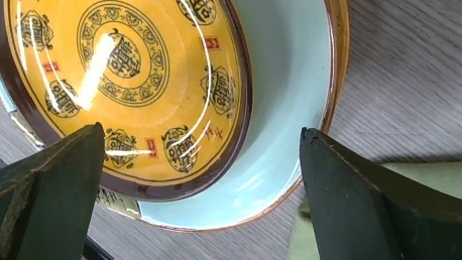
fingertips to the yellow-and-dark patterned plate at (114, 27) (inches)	3
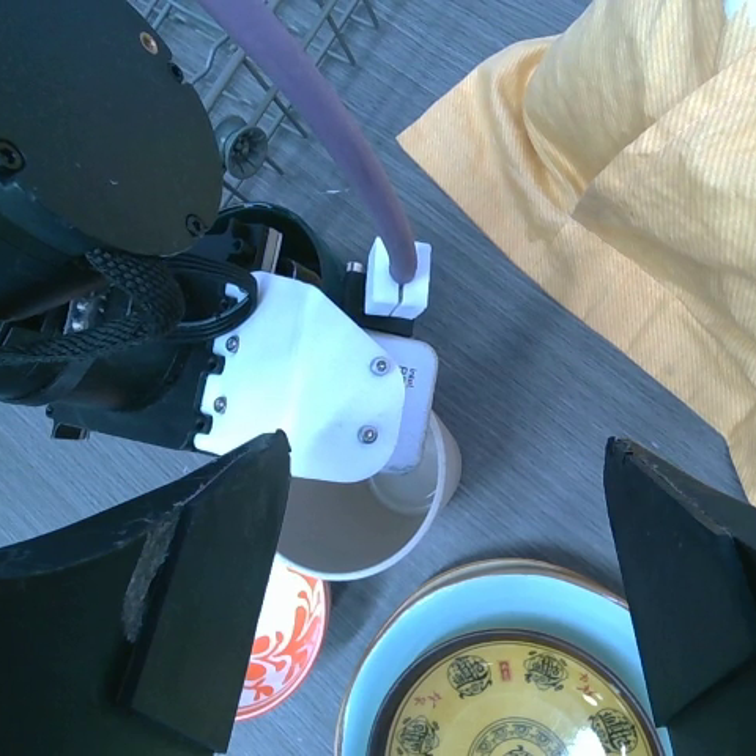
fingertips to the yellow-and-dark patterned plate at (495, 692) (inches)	9
